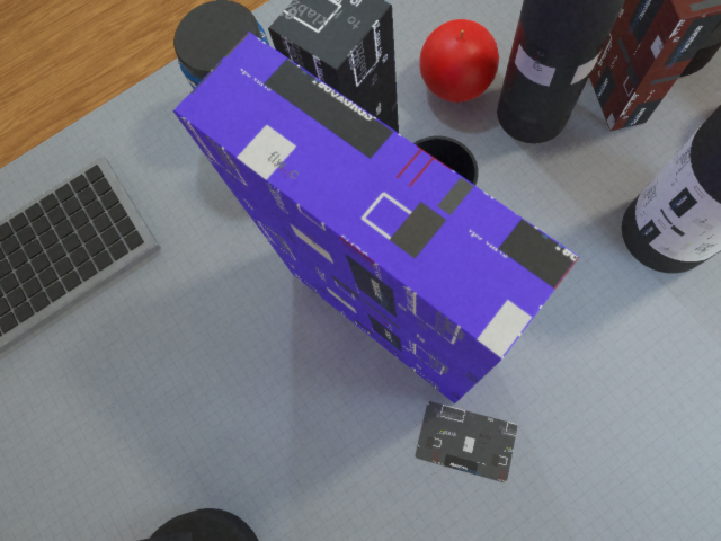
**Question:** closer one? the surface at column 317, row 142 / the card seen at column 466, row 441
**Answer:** the surface at column 317, row 142

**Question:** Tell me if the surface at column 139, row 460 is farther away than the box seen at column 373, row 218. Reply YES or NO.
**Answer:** YES

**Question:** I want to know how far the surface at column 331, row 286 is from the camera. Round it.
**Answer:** 0.46 meters

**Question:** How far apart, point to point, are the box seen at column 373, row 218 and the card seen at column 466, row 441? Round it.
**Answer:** 0.34 meters

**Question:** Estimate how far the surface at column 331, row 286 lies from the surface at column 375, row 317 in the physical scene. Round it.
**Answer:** 0.05 meters

